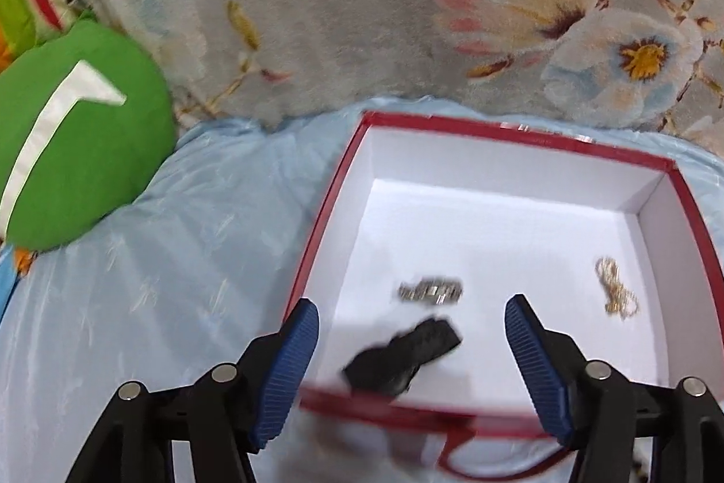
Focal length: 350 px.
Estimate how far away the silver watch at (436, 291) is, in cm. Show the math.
Real size ≈ 5.5 cm
Endpoints: (397, 291), (462, 291)
Apparent size = 462 - 397 = 65 px
Depth = focal length · real size / apparent size = 350 · 5.5 / 65 = 29.6 cm
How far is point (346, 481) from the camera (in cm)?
19.0
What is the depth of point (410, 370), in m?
0.234
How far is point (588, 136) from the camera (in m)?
0.430
